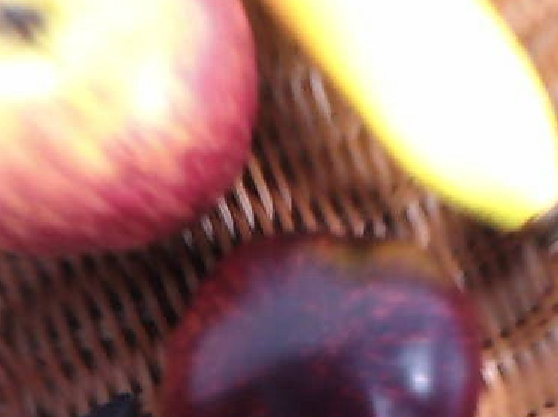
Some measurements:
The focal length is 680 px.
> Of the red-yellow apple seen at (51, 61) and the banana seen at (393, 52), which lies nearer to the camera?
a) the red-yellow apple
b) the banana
a
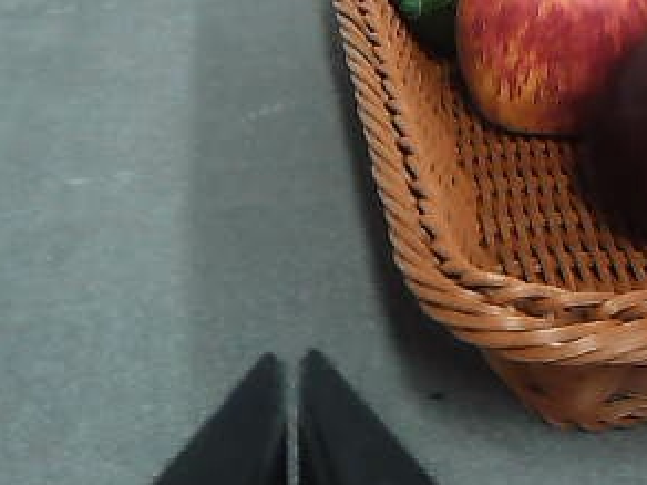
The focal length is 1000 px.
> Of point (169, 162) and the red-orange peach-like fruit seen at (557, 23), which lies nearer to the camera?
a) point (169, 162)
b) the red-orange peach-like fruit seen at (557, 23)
b
